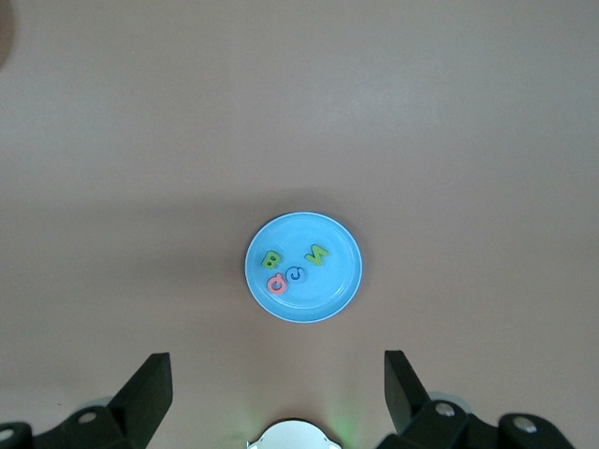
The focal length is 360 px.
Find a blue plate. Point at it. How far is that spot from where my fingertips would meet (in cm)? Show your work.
Where the fingertips would meet: pixel (277, 357), depth ≈ 16.4 cm
Blue plate: pixel (302, 259), depth ≈ 63.0 cm
Forward = object depth - fingertip depth = 63.0 - 16.4 = 46.6 cm
Right of the fingertips ≈ 1.3 cm
Down from the fingertips ≈ -0.1 cm
Straight-line distance = √(forward² + right² + down²) = √(46.6² + 1.3² + (-0.1)²) = 46.6 cm
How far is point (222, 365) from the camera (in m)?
0.683
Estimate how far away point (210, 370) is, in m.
0.686
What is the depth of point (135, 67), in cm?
56.8
